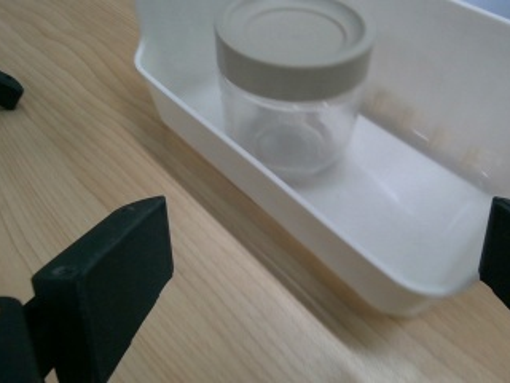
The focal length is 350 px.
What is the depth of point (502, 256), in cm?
8.7
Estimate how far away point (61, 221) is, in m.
0.197
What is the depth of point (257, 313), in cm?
17.1
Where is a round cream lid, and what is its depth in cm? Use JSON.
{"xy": [294, 43], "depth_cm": 16.4}
